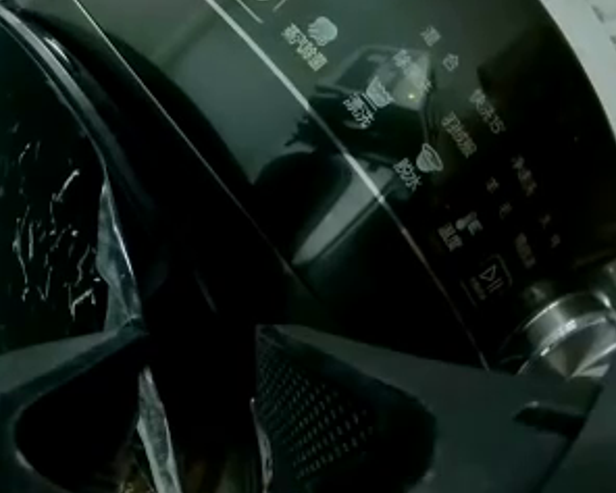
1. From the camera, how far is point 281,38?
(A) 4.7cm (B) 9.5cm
(B) 9.5cm
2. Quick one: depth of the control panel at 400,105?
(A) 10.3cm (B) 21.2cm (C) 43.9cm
(A) 10.3cm
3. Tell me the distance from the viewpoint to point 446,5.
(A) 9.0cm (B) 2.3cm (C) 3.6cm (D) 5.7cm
(A) 9.0cm
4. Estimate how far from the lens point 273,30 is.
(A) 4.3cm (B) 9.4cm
(B) 9.4cm
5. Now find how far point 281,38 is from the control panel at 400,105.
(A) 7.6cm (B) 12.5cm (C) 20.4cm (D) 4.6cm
(D) 4.6cm
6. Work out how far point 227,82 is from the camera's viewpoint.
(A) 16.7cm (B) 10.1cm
(B) 10.1cm
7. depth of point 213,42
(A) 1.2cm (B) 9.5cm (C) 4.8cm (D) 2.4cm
(B) 9.5cm
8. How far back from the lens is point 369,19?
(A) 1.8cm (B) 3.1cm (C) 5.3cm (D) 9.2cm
(D) 9.2cm
